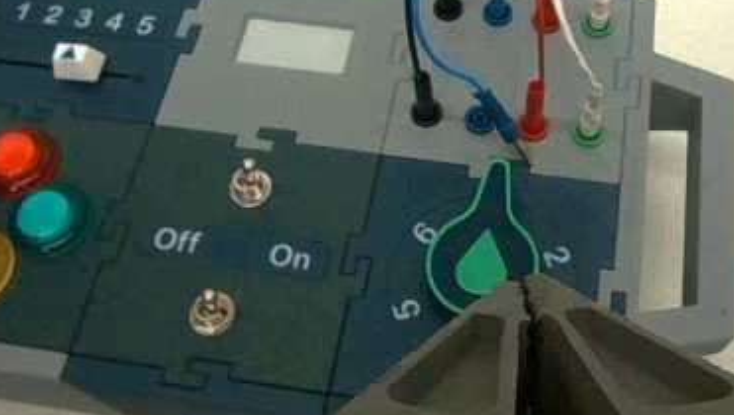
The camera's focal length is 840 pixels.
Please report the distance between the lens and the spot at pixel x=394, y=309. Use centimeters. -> 31.9
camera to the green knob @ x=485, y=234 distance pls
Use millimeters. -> 302
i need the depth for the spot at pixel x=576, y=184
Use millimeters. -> 328
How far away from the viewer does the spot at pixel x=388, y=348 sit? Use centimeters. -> 31.2
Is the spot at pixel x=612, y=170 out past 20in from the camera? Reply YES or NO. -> NO
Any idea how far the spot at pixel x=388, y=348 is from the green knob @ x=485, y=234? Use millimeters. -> 55
